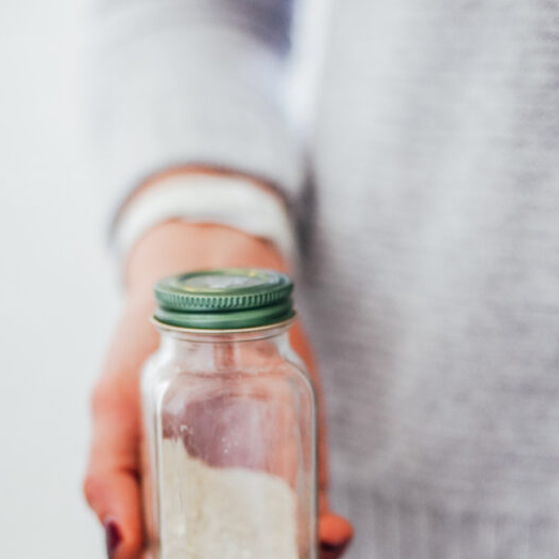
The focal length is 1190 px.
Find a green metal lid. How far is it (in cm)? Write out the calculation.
Position in the image: (225, 299)
Endpoints: (156, 301), (290, 297)
Apparent size = sqrt((290 - 156)^2 + (301 - 297)^2) = 134 px
Physical size ≈ 3.9 cm
Distance = focal length * physical size / apparent size = 1190 * 3.9 / 134 = 34.6 cm
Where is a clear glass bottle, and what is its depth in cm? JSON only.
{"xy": [230, 467], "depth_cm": 36.8}
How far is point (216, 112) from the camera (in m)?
0.45
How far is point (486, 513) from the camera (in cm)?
44.9
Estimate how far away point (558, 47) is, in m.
0.38
